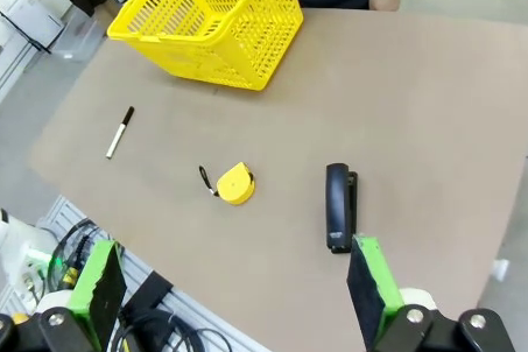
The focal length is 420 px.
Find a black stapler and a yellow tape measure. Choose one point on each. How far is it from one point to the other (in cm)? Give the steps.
Black stapler: pixel (339, 178), depth ≈ 54.2 cm
Yellow tape measure: pixel (236, 187), depth ≈ 66.8 cm
Offset across the image ≈ 13.9 cm
Depth offset = 66.8 - 54.2 = 12.6 cm
Distance = √(offset across the image² + depth offset²) = √(13.9² + 12.6²) = 18.8 cm
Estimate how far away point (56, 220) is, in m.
1.144
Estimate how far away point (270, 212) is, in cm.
63.3
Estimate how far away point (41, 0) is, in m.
3.983
